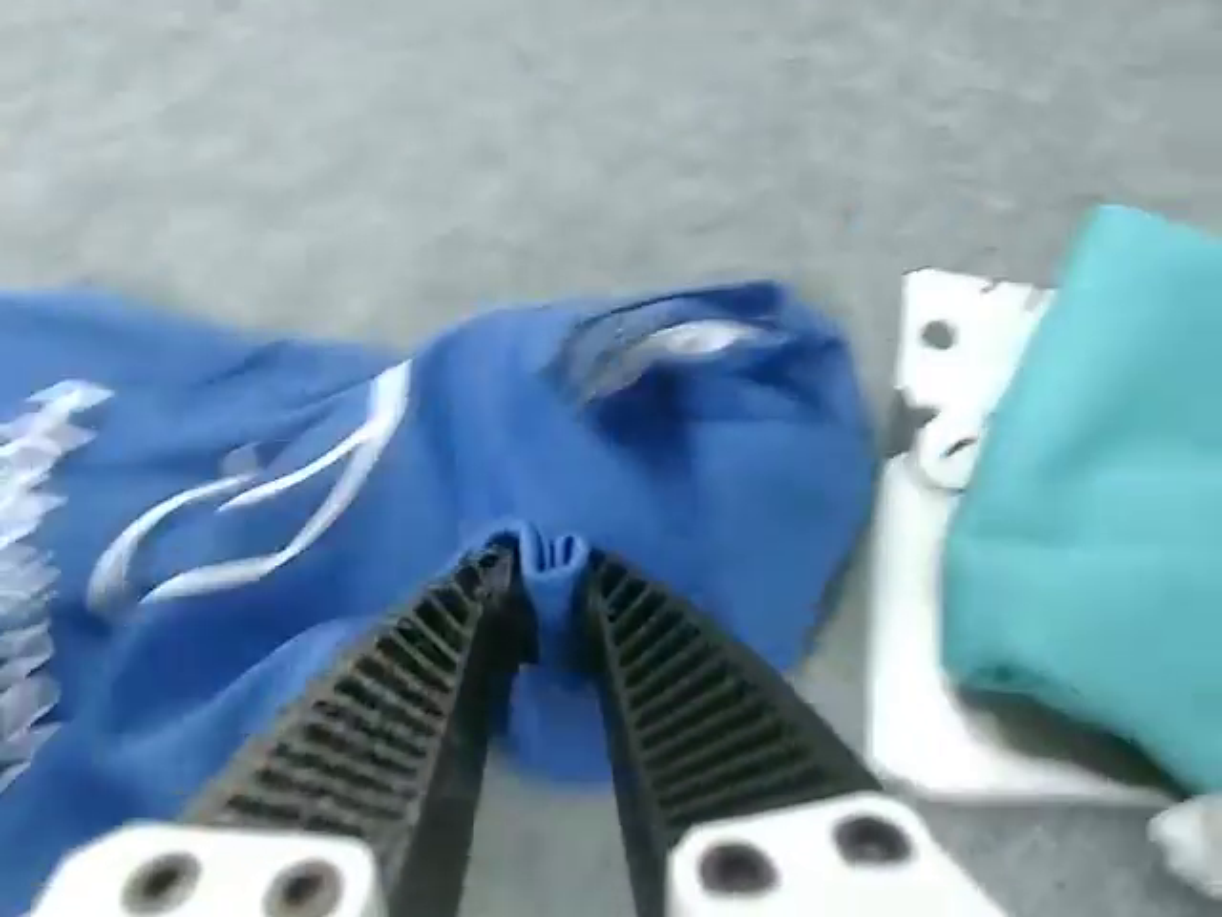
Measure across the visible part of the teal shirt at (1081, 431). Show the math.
Real size ≈ 13.3 cm
Opposite edges: (1081, 232), (1081, 719)
Size in pixels = 719 - 232 = 487 px
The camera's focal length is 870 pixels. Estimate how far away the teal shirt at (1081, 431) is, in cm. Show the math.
Distance from the camera = focal length × real size / size in pixels = 870 × 13.3 / 487 = 23.8 cm
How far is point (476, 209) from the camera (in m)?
0.283
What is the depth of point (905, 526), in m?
0.246
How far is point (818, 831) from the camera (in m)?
0.077
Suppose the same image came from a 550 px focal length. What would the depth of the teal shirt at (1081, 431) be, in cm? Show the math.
Distance from the camera = focal length × real size / size in pixels = 550 × 13.3 / 487 = 15.0 cm
